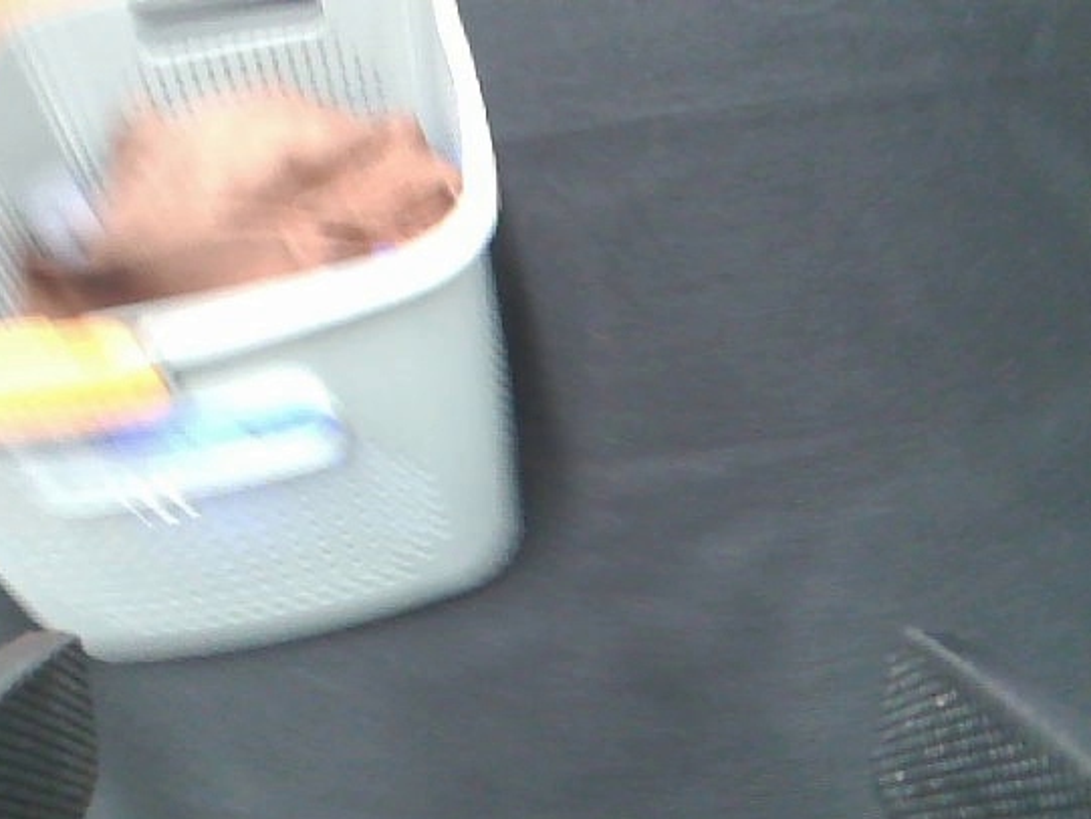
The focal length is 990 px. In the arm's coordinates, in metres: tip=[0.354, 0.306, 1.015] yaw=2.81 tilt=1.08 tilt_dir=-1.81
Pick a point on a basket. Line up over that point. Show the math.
Basket: pixel (376, 475)
Spot straight below the gripper: below the image
Error right in the image ≈ -0.072 m
Error up in the image ≈ 0.189 m
Image right, in the arm's axes = (cos(yaw), sin(yaw)) = (cos(2.81), sin(2.81)) = (-0.946, 0.326)
Image up, in the arm's axes = (-sin(yaw), cos(yaw)) = (-0.326, -0.946)
Move = error right × image right + error up × image up = -0.072 × (-0.946, 0.326) + 0.189 × (-0.326, -0.946) = (0.006, -0.202) m
New position = tip + move = (0.354, 0.306) + (0.006, -0.202) = (0.360, 0.104) m
Length of the move = √(0.006² + (-0.202)²) = 0.202 m
Already lined up (within 0.02 m)? 0.202 ≥ 0.02, so no
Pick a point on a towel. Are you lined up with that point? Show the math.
Towel: pixel (261, 186)
Spot straight below the gripper: below the image
Error right in the image ≈ -0.144 m
Error up in the image ≈ 0.383 m
Image right, in the arm's axes = (cos(yaw), sin(yaw)) = (cos(2.81), sin(2.81)) = (-0.946, 0.326)
Image up, in the arm's axes = (-sin(yaw), cos(yaw)) = (-0.326, -0.946)
Move = error right × image right + error up × image up = -0.144 × (-0.946, 0.326) + 0.383 × (-0.326, -0.946) = (0.011, -0.409) m
New position = tip + move = (0.354, 0.306) + (0.011, -0.409) = (0.365, -0.103) m
Length of the move = √(0.011² + (-0.409)²) = 0.409 m
Lined up (within 0.02 m)? 0.409 ≥ 0.02, so no
